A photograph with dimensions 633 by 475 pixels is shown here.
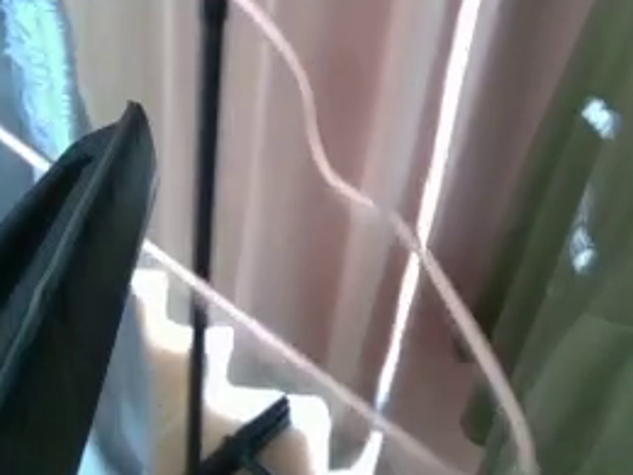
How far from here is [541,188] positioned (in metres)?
0.611

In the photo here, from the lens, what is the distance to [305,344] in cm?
106.4

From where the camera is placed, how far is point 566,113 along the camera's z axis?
1.880ft

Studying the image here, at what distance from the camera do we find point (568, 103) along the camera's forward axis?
1.875 ft

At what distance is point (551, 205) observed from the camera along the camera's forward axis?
1.898 feet

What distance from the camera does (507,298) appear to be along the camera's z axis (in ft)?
2.248

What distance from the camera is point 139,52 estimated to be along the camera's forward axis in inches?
33.96

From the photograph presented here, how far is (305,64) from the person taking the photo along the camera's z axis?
77.9 centimetres

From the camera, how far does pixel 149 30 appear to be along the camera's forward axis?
83.3 cm
